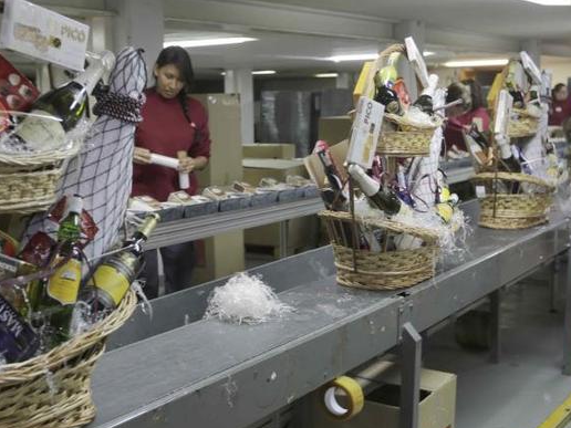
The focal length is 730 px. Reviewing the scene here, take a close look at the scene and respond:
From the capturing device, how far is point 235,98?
513cm

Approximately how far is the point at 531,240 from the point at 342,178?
3.91 feet

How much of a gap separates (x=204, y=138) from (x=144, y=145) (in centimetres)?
33

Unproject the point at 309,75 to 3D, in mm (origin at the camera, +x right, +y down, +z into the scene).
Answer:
(506, -3000, 15880)

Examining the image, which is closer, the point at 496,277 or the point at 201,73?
the point at 496,277

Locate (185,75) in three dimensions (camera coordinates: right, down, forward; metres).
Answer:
(-0.45, -0.62, 3.22)

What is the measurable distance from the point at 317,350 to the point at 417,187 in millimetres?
725

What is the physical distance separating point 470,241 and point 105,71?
6.01 ft

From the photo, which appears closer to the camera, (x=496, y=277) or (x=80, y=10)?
(x=496, y=277)

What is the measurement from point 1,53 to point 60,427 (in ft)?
1.89

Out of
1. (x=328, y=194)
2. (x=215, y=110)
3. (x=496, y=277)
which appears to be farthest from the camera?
(x=215, y=110)

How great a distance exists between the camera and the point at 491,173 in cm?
288

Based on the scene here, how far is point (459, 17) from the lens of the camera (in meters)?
8.53

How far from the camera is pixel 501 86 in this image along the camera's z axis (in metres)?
2.91

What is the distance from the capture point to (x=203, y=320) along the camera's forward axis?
1.73m

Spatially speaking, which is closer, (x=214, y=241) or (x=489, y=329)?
(x=489, y=329)

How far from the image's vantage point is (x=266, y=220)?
12.0 feet

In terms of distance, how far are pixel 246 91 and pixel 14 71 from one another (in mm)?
11925

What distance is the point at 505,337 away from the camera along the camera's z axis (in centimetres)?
409

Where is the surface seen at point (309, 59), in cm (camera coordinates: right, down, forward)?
(37, -246, 1161)

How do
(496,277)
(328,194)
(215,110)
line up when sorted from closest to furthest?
(328,194)
(496,277)
(215,110)

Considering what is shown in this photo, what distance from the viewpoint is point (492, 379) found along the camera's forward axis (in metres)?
3.48

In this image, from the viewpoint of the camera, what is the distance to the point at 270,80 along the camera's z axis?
16597mm
